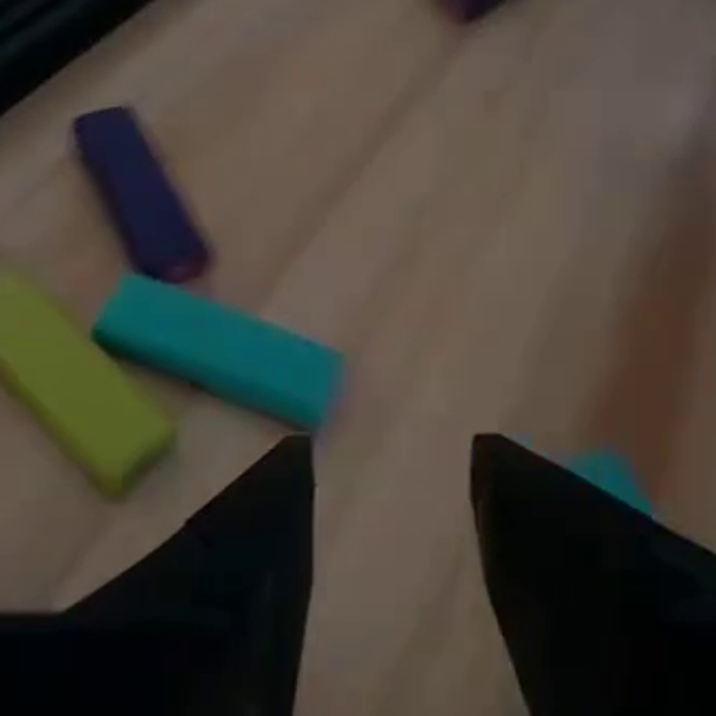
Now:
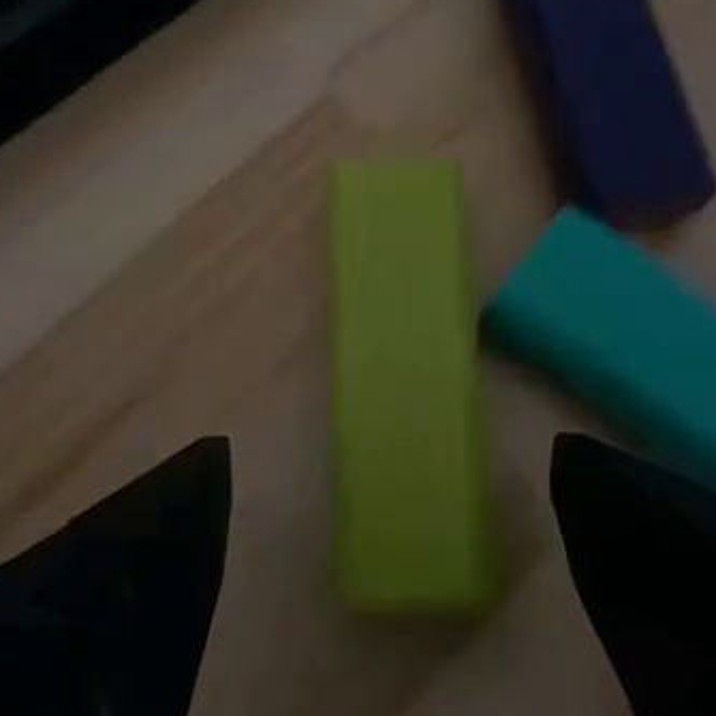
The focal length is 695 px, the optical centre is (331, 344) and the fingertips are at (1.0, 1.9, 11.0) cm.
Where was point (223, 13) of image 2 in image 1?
out of view
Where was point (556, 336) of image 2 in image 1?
[136, 339]
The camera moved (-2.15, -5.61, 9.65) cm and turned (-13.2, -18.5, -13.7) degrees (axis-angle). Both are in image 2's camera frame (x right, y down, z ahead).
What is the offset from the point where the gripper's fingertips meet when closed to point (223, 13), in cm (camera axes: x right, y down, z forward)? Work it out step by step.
Same point in image 1: out of view, so can't triangulate
Depth by eye ≈ 15.6 cm
Right of the camera = (x - centre x) · depth / focal length = (223 - 331) · 15.6 / 695 = -2.4 cm
Down from the camera = (y - centre y) · depth / focal length = (13 - 344) · 15.6 / 695 = -7.4 cm
Offset = (right, down, depth) - fingertips = (-2.4, -7.4, 15.6) - (1.0, 1.9, 11.0) = (-3.4, -9.3, 4.6) cm
Between the fingers? no
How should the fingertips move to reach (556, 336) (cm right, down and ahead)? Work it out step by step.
Same point in image 1: (136, 339)
Lens distortion: small
Without the rotation = (136, 339) rotated by (13.2, 18.5, 13.7) degrees = (388, 159)
Disparity in y = 159 - 336 = -177 px
Pixels from centre = 159 - 344 = -185 px
Depth = (focal length · move down - pixels from centre · move ahead) / disparity = (695 · (-5.61) - (-185) · 9.65) / (-177) = (-3898.95 - (-1785.25)) / (-177) = -2113.7 / (-177) = 11.9 cm
Right of the camera = (x - centre x) · depth / focal length = (556 - 331) · 11.9 / 695 = 3.9 cm
Down from the camera = (y - centre y) · depth / focal length = (336 - 344) · 11.9 / 695 = -0.1 cm
Offset = (right, down, depth) - fingertips = (3.9, -0.1, 11.9) - (1.0, 1.9, 11.0) = (2.9, -2.0, 0.9) cm
Between the fingers? no
